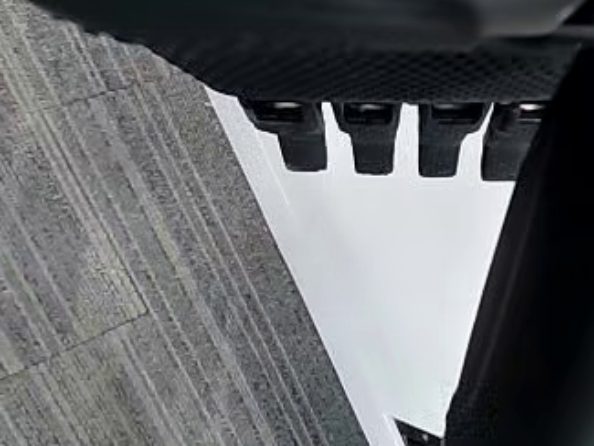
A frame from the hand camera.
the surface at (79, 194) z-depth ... 22.9 in
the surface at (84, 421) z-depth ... 22.2 in
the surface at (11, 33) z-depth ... 22.7 in
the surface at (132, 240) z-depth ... 23.2 in
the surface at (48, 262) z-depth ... 22.4 in
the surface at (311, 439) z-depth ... 24.4 in
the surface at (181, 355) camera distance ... 23.3 in
